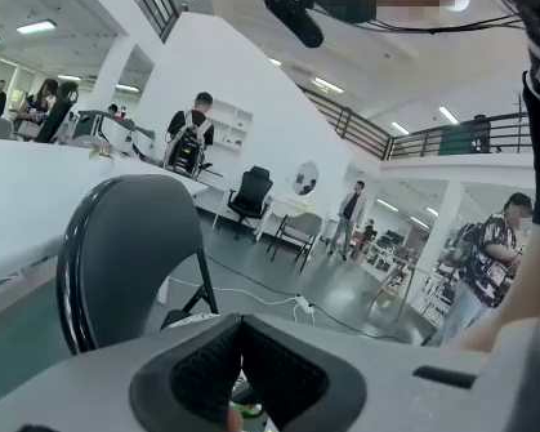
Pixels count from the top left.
The spot at x=276, y=58 is farther from the camera than the spot at x=289, y=103 by 306 centimeters.
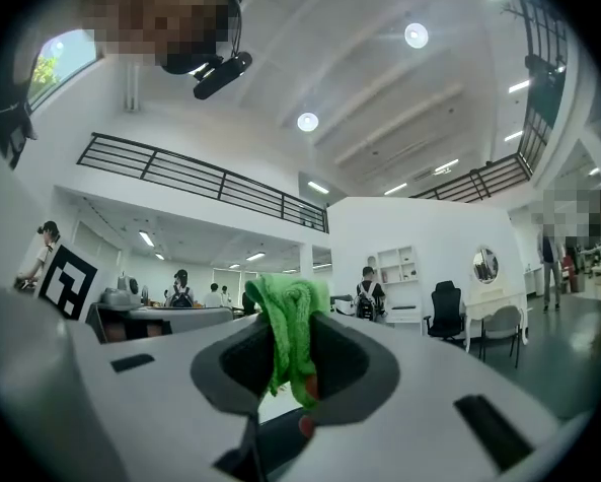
The spot at x=323, y=221 is farther from the camera than the spot at x=222, y=211 by 200 centimeters.
